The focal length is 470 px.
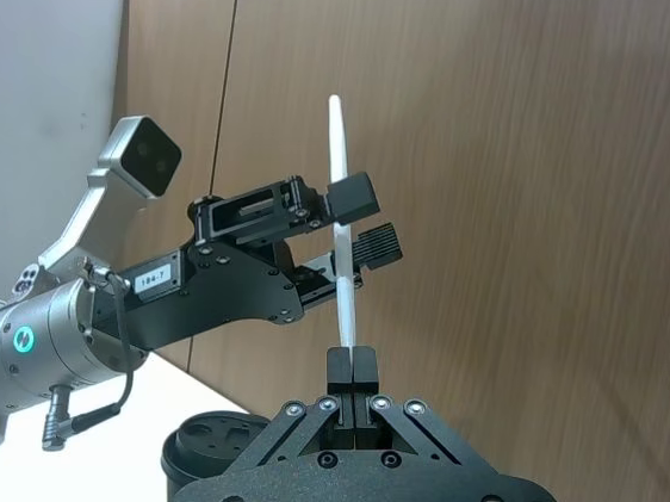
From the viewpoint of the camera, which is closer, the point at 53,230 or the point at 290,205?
the point at 290,205

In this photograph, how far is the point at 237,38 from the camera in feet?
2.11

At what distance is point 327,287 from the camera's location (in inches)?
9.62

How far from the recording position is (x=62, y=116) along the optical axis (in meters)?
0.79

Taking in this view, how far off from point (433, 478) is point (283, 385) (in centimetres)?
49.9

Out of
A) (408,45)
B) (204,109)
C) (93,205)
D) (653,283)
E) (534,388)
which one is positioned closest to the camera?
(93,205)

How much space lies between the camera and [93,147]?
841 mm

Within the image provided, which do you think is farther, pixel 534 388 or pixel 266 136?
pixel 266 136

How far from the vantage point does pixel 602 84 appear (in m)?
0.36

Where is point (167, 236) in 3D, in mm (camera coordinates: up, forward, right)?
(23, 746, -270)

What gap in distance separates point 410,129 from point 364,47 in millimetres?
115

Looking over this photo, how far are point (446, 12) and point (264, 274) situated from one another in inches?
13.91

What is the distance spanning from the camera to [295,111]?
1.869 ft

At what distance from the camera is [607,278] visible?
0.35m

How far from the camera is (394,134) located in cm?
47.8

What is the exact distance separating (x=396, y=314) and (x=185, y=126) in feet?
1.50

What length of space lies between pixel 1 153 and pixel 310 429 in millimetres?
836

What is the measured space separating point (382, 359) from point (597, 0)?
14.15 inches

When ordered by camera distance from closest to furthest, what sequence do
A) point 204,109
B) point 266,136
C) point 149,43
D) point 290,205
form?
point 290,205
point 266,136
point 204,109
point 149,43

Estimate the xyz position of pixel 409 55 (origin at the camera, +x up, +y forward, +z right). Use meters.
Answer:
(0.194, 0.469, 0.074)

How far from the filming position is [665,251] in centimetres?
33.1

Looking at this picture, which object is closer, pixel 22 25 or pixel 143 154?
pixel 143 154

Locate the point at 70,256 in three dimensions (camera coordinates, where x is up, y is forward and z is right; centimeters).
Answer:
(-0.4, 27.6, -16.0)
